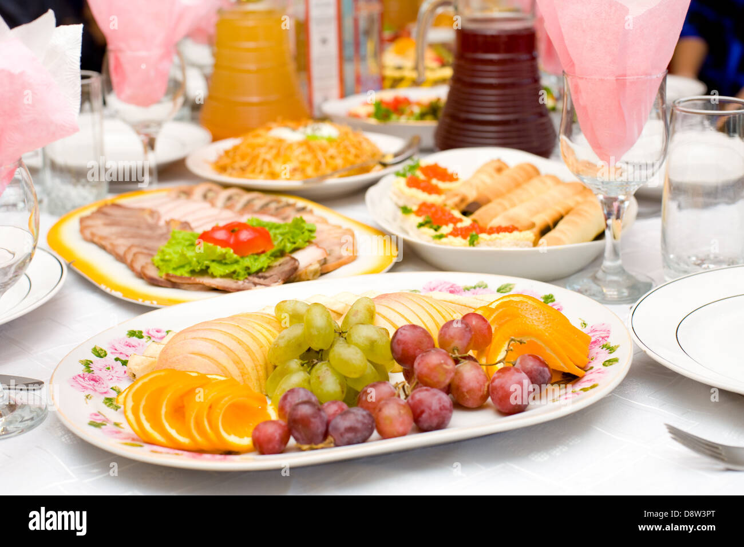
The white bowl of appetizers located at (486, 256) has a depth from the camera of 93cm.
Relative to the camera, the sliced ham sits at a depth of 106cm.
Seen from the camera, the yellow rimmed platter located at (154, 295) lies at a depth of 91cm.
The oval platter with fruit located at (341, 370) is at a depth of 73cm.
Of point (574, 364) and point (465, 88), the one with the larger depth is point (465, 88).
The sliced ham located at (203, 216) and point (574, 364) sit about 42cm from each other.
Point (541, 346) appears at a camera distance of 76cm.
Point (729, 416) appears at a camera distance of 75cm.
